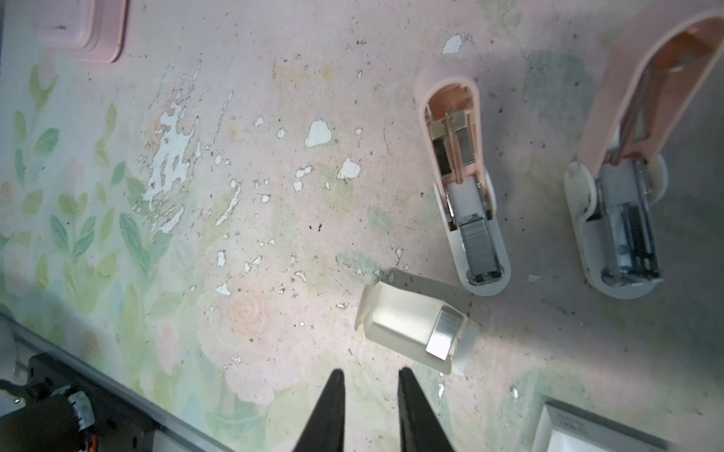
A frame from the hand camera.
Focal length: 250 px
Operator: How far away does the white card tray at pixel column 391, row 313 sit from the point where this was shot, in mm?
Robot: 168
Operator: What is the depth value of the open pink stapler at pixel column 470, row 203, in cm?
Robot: 13.5
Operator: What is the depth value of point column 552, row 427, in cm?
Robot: 12.9
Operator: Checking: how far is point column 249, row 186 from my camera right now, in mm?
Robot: 204
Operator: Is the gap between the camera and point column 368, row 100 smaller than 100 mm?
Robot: no
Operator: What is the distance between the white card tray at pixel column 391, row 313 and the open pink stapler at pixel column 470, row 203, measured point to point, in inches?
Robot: 3.2
